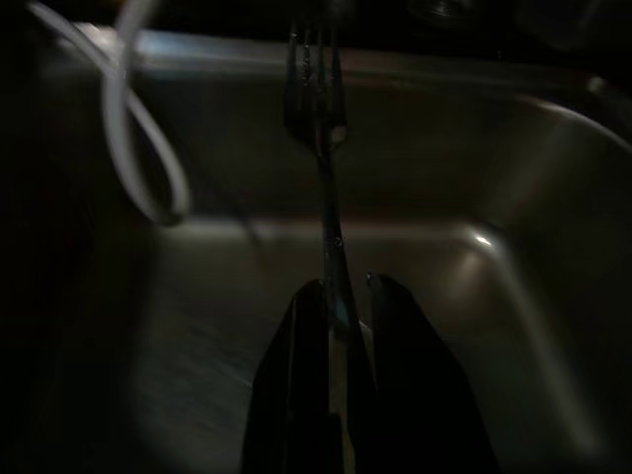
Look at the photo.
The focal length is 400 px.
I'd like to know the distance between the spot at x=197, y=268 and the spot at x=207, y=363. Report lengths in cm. 9.1
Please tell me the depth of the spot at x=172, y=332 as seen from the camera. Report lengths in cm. 34.5
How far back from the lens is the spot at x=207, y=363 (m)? 0.333
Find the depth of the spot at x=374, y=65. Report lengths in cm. 28.7
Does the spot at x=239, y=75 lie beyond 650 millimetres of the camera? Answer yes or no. no
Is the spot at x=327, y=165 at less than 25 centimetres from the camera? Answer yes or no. yes
